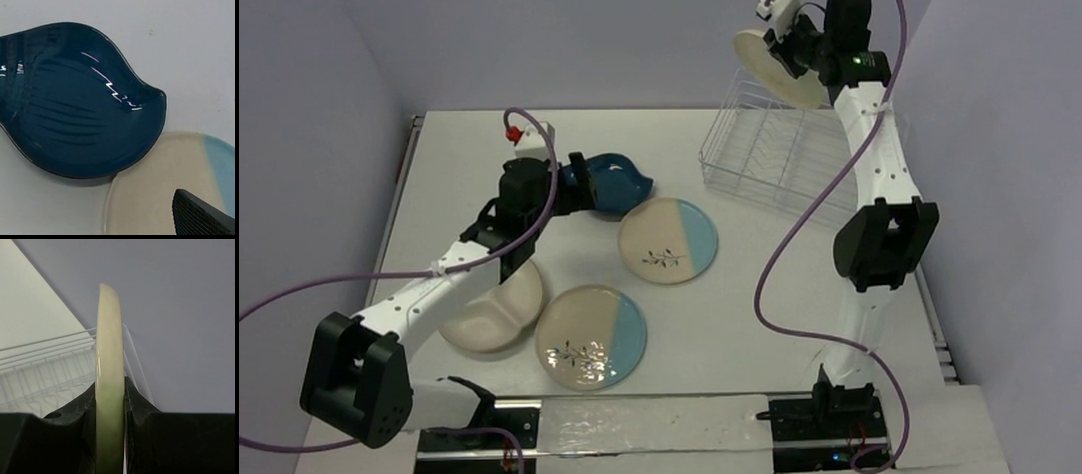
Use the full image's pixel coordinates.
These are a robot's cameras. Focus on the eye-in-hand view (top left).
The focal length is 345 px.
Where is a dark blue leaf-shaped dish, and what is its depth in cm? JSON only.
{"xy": [63, 98], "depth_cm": 34.4}
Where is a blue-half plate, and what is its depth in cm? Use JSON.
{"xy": [154, 218], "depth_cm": 34.8}
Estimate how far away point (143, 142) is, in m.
0.335
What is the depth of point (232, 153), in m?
0.388
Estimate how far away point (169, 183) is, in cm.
36.2
